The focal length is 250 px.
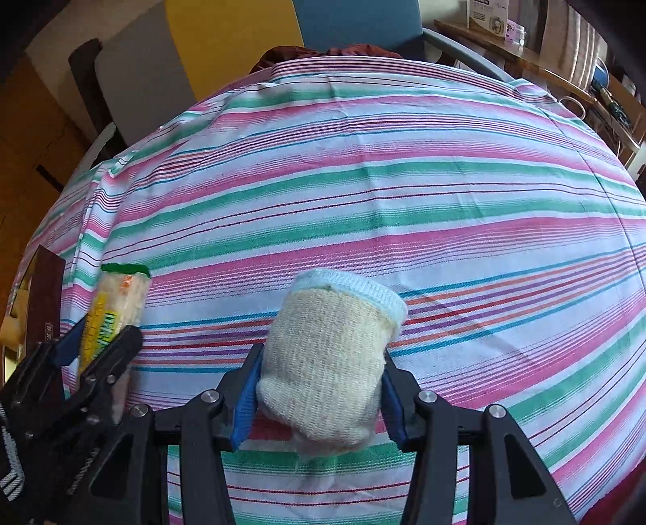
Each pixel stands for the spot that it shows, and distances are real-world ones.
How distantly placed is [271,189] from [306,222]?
45mm

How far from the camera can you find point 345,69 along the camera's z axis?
219 millimetres

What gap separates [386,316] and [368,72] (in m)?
0.298

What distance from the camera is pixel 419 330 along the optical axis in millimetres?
122

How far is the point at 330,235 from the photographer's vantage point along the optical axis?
0.153 metres

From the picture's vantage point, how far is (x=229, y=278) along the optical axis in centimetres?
15.2

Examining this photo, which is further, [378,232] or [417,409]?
[378,232]

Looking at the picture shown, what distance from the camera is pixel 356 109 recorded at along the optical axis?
205mm

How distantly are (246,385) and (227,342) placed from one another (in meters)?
0.059

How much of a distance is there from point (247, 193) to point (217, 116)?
0.425 feet

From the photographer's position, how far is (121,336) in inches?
4.34

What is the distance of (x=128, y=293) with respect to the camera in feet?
0.408

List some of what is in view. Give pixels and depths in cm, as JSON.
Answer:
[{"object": "rolled sock", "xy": [331, 355], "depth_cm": 8.8}]

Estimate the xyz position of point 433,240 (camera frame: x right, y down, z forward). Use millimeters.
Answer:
(72, -26, 141)

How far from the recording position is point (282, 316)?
0.101 meters

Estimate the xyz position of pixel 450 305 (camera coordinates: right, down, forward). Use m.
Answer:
(0.074, 0.013, 0.124)

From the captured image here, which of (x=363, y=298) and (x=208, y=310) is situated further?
(x=208, y=310)

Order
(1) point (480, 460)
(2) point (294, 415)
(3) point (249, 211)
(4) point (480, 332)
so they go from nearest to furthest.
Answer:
(1) point (480, 460), (2) point (294, 415), (4) point (480, 332), (3) point (249, 211)
